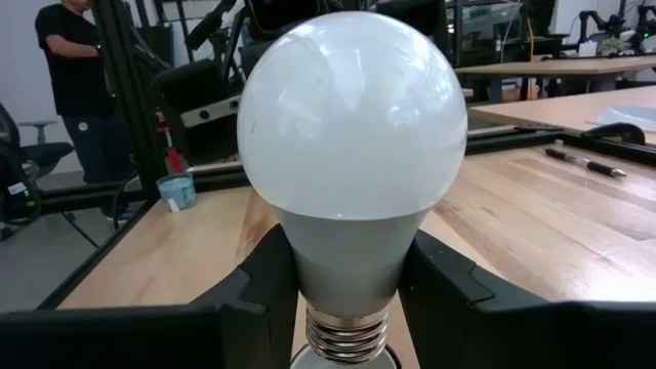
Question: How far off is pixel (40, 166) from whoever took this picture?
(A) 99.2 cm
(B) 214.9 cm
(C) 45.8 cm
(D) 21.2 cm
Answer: (B)

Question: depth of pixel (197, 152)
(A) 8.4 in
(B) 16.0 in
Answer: (A)

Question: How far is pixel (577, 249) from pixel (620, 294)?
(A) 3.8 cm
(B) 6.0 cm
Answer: (B)

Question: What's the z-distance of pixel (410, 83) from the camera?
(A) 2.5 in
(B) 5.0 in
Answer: (A)

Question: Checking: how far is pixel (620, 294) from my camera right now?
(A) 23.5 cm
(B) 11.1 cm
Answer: (A)

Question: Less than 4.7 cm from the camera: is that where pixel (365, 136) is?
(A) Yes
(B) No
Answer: (B)

